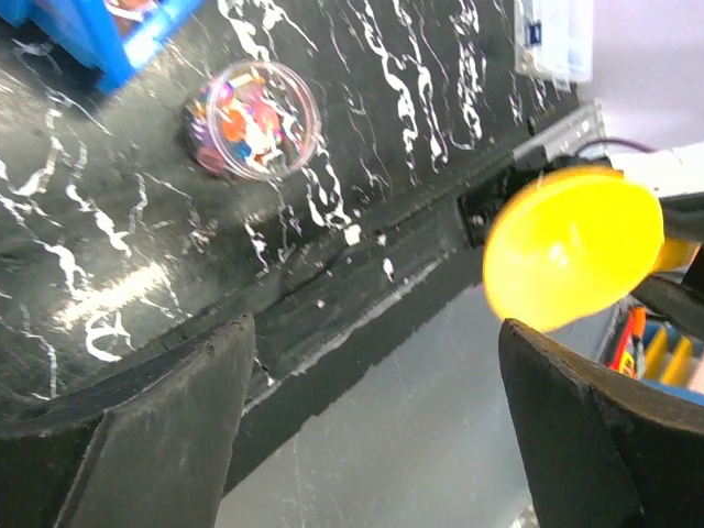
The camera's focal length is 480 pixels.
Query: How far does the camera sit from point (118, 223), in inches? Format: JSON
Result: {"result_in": 13.5}
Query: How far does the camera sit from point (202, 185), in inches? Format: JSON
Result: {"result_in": 14.9}
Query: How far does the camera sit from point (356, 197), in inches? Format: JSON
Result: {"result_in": 18.6}
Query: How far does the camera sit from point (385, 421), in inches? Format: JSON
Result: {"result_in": 20.3}
